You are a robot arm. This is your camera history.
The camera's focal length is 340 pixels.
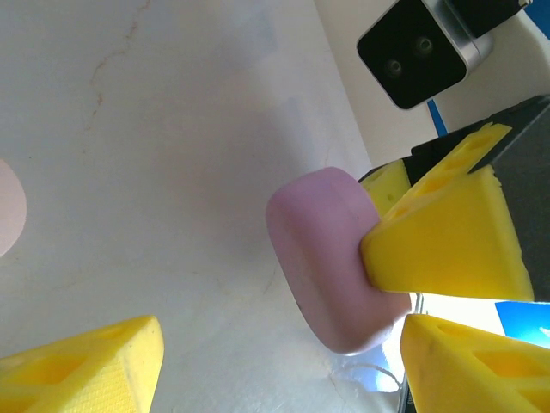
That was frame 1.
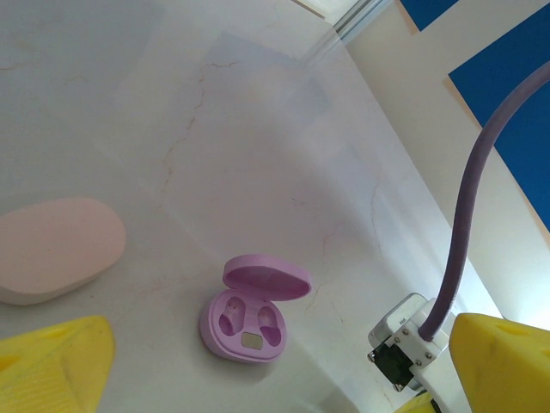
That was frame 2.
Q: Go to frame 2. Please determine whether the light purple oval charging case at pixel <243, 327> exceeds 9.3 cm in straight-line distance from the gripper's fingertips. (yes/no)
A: yes
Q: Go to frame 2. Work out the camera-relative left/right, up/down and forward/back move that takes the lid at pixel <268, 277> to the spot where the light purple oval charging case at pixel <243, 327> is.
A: left by 1.5 cm / down by 3.1 cm / forward by 0.3 cm
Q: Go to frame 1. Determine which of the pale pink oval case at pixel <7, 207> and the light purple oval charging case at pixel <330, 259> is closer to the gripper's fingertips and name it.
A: the light purple oval charging case
